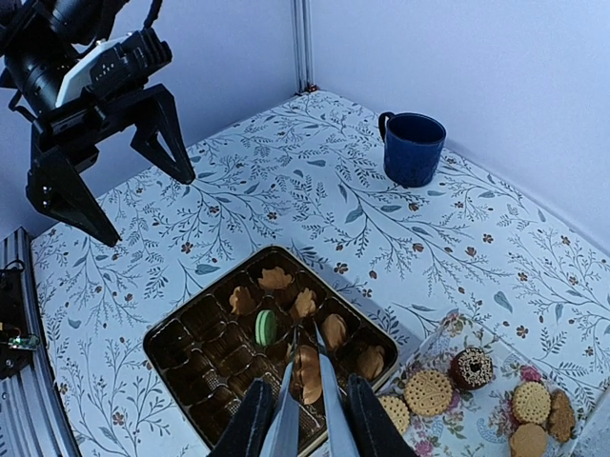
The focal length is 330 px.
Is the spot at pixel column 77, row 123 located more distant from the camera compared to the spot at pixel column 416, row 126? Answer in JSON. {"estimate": false}
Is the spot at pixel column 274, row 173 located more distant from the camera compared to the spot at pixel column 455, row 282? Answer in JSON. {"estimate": true}
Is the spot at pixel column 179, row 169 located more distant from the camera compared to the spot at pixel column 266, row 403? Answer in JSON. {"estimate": true}
